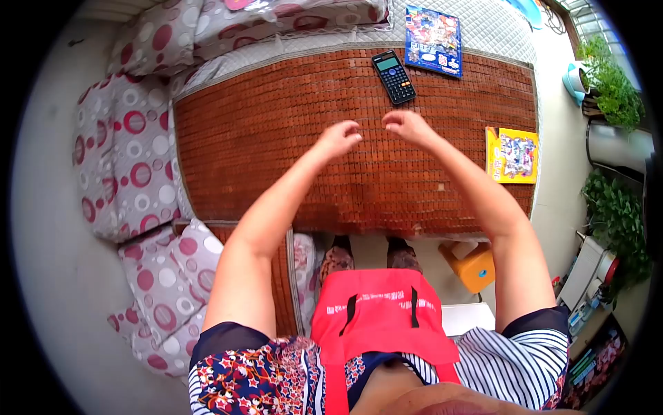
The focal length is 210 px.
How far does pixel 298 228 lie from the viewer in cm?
83.0

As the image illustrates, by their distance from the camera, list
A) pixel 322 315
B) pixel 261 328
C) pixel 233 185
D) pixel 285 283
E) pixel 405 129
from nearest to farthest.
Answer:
1. pixel 261 328
2. pixel 405 129
3. pixel 322 315
4. pixel 233 185
5. pixel 285 283

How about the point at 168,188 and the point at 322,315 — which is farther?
the point at 168,188

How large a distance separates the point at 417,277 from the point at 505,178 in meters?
0.472

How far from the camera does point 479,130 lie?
1.805 ft

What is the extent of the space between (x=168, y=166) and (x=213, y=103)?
0.462 metres

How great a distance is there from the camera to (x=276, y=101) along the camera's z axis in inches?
24.23

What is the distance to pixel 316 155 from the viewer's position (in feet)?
1.281

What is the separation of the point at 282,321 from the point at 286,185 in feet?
2.919

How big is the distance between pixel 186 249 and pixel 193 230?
3.79 inches

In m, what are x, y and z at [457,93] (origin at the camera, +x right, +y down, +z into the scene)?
(0.377, -0.353, 0.519)

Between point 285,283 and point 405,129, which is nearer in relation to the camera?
point 405,129

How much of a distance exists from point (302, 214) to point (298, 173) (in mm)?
414

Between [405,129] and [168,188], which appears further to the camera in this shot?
[168,188]

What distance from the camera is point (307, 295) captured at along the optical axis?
0.923m

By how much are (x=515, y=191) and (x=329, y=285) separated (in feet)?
2.552

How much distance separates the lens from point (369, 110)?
581 mm

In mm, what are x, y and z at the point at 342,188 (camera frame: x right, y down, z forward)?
(17, -59, 689)

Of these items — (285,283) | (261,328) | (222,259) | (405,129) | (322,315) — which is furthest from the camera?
(285,283)

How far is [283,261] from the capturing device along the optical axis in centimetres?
84.6

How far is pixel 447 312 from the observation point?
1305 mm

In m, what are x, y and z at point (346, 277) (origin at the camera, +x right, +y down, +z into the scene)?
(0.034, 0.253, 0.734)

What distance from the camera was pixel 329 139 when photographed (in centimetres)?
41.2
